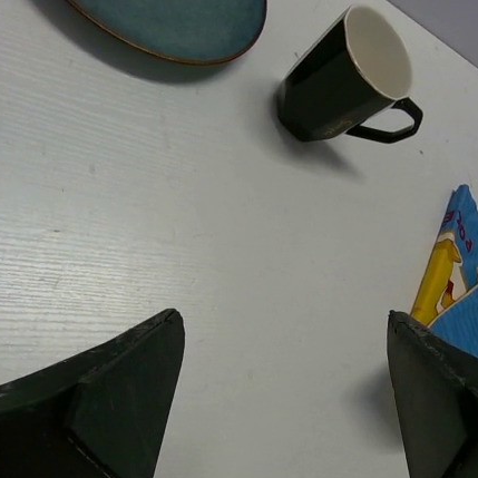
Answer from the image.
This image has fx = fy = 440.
Q1. Would the dark mug be in the half of this photo touching the neighbouring image if the neighbour went on the left?
A1. no

Q2. As seen from the camera, a string stretched from the gripper to the dark mug would run in which direction, left or right?
A2. right

